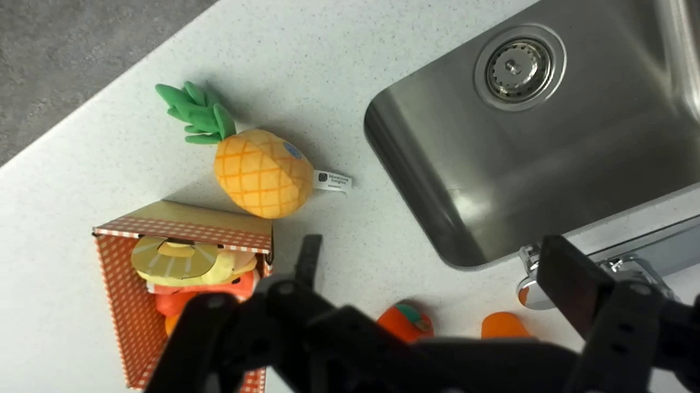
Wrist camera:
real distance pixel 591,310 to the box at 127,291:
47.9 cm
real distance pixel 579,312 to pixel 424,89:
44.3 cm
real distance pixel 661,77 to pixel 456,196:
28.9 cm
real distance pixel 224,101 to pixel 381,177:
18.7 cm
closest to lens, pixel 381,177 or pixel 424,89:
pixel 381,177
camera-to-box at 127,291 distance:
46.1 cm
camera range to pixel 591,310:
12.6 cm
